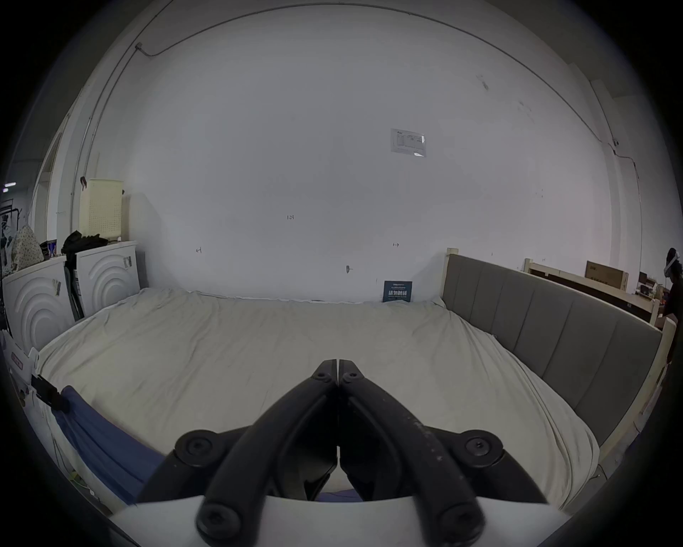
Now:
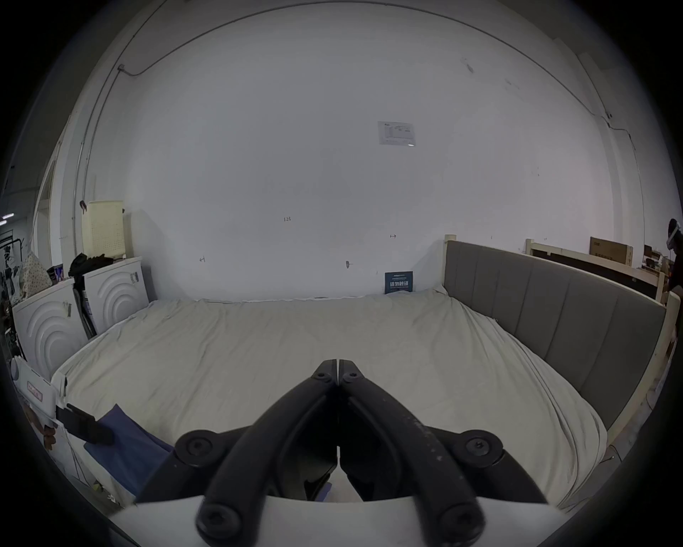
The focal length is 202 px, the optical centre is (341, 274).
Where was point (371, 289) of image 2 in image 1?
[369, 296]
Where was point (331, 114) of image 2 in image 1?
[346, 117]
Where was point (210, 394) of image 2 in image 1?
[200, 393]
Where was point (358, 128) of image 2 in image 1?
[371, 133]
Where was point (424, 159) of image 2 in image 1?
[433, 171]
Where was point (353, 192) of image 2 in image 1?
[360, 196]
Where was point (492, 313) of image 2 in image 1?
[491, 330]
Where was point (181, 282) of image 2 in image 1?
[175, 271]
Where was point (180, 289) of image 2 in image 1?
[173, 278]
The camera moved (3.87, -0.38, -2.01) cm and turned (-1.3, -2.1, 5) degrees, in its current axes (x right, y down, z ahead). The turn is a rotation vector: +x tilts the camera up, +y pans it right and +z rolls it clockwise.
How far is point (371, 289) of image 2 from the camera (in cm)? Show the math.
Same point in image 1: (369, 296)
Lens distortion: small
Corrected for the turn = (369, 296) rotated by (1.3, 2.1, -5) degrees = (378, 289)
Parallax in x = 378 - 371 = 7 px, too small to triangulate
Estimated depth ≈ 121.8 cm
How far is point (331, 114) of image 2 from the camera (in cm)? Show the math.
Same point in image 1: (346, 117)
Lens distortion: too large to triangulate
Estimated depth ≈ 96.4 cm
